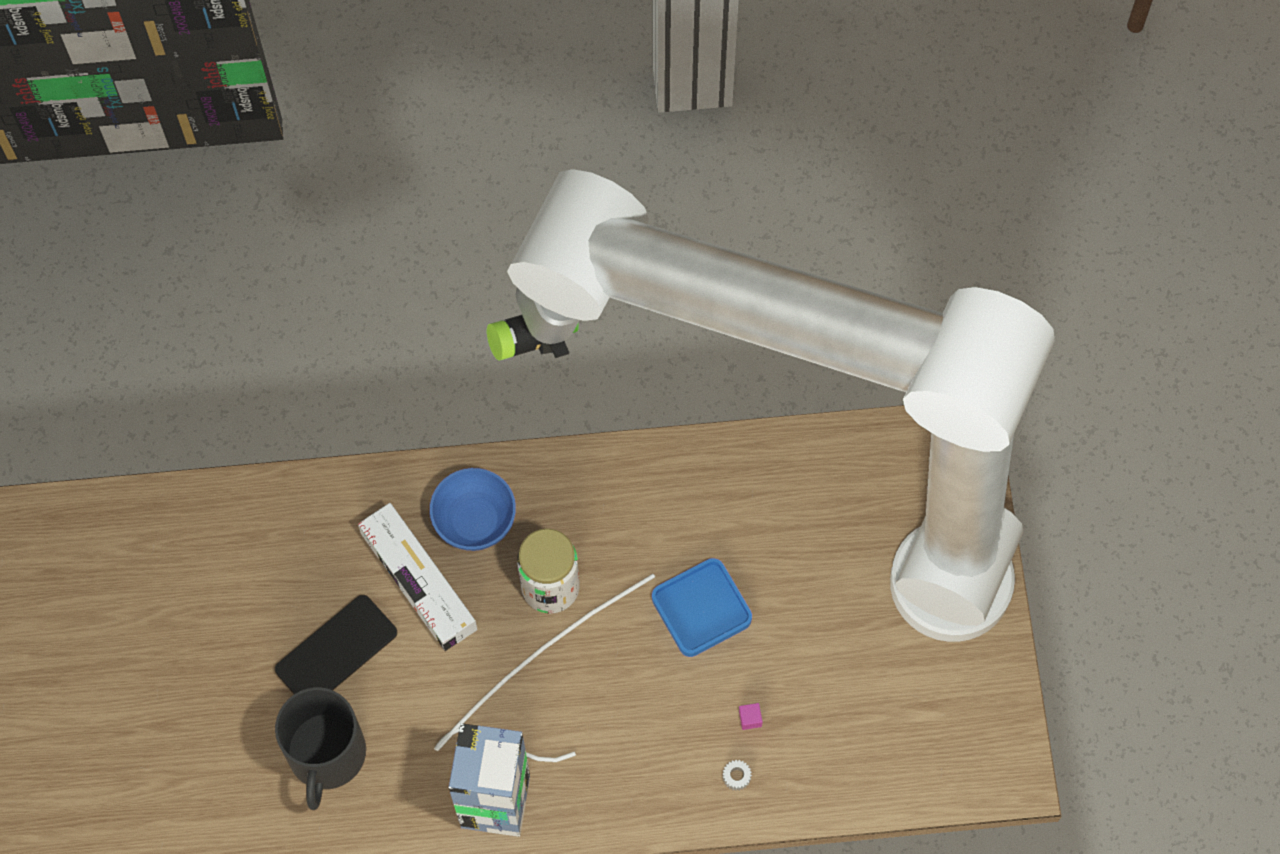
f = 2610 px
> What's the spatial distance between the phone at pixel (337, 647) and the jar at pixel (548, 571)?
They're about 0.28 m apart.
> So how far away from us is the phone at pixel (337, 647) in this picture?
Estimated at 3.07 m.
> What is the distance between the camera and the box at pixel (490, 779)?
The camera is 2.81 m from the box at pixel (490, 779).
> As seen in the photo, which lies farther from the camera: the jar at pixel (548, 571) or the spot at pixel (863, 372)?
That's the jar at pixel (548, 571).
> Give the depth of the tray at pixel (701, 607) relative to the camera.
Maybe 3.09 m.
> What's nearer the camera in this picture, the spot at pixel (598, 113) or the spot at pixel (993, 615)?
Closer: the spot at pixel (993, 615)
